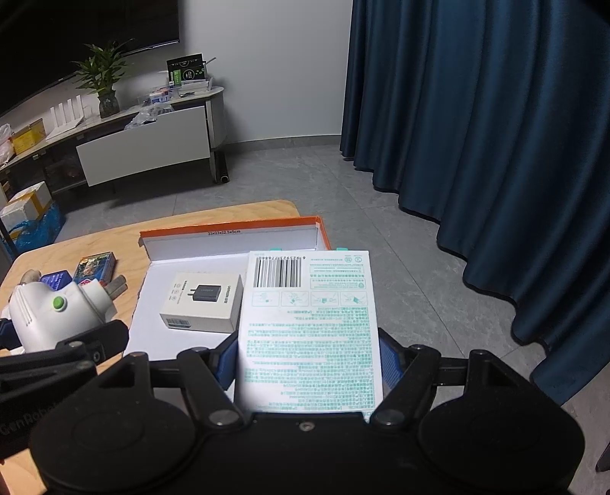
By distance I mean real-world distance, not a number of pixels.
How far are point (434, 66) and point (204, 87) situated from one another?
969 millimetres

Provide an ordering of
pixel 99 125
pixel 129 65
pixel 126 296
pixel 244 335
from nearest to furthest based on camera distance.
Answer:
pixel 244 335, pixel 126 296, pixel 99 125, pixel 129 65

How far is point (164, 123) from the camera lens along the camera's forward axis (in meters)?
0.889

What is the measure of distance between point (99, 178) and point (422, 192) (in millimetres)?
1345

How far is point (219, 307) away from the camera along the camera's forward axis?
0.252 m

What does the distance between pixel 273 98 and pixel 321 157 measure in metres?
0.432

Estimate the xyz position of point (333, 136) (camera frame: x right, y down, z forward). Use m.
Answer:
(0.147, -0.795, 1.580)

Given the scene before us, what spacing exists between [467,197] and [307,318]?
87.9 cm

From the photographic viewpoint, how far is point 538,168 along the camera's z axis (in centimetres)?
50.8

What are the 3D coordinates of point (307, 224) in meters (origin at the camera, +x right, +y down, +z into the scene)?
(-0.001, -0.051, 0.329)

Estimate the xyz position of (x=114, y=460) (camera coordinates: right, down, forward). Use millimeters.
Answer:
(-37, 36, 35)

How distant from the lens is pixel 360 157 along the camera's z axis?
1337mm

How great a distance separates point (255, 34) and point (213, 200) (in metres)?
0.891

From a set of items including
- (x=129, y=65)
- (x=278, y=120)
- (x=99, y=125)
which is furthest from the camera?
(x=278, y=120)

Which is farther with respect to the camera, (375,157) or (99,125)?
(375,157)

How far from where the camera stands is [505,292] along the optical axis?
762mm

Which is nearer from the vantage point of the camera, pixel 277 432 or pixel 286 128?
pixel 277 432

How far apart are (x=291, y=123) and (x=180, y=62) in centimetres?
72.1

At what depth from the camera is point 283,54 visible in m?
1.156

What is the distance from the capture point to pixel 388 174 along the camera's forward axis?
3.881 feet

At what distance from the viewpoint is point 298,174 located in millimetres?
1334

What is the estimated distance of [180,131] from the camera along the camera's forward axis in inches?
36.82

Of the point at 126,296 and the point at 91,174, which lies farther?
the point at 91,174
